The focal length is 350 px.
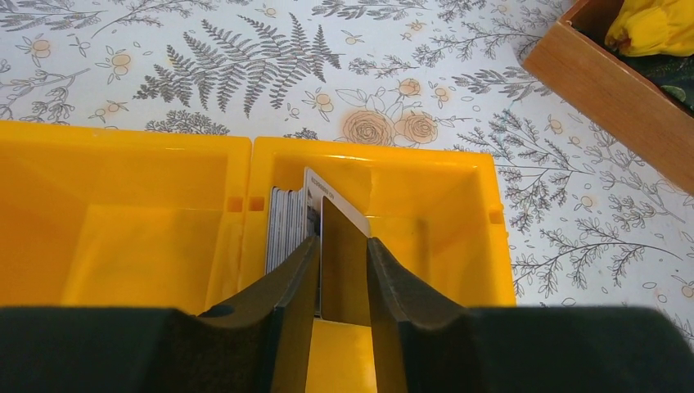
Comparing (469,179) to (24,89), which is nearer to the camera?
(469,179)

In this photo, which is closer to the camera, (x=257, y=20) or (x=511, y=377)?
(x=511, y=377)

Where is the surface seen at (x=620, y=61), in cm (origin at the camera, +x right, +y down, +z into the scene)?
(20.3, -10.3, 26.0)

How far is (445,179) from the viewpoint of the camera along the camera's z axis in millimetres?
183

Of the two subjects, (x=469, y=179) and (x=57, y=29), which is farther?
(x=57, y=29)

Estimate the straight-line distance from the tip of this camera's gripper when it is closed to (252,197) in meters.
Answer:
0.046

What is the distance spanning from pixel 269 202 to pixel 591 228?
0.789ft

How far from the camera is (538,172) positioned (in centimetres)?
27.3

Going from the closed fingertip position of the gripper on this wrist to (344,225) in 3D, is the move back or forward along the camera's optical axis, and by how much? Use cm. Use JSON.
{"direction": "forward", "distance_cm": 2.6}

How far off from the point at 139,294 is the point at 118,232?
1.65 inches

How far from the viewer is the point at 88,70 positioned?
0.260 metres

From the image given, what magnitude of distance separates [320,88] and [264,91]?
0.043 m

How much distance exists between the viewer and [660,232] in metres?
0.266

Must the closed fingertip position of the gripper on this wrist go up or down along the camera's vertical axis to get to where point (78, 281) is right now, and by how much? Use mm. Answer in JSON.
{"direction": "down", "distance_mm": 29}

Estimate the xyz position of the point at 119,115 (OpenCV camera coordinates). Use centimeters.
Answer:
(-16.4, -6.0, 24.9)

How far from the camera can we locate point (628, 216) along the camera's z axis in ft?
0.879

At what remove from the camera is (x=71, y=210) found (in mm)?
205

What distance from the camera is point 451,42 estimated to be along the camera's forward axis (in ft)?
1.035

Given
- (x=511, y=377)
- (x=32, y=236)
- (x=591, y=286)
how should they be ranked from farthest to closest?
(x=591, y=286), (x=32, y=236), (x=511, y=377)

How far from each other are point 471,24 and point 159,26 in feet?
0.896

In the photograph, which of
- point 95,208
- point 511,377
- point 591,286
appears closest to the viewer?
point 511,377

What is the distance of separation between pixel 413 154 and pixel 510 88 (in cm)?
18.2

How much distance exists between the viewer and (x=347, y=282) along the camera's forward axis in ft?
0.538

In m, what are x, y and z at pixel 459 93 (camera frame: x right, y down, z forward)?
(0.093, -0.089, 0.294)

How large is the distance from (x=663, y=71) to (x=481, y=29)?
14.4 cm

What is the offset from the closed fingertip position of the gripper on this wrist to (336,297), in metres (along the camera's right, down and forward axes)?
(-0.003, 0.024, 0.005)

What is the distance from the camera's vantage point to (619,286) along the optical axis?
9.66 inches
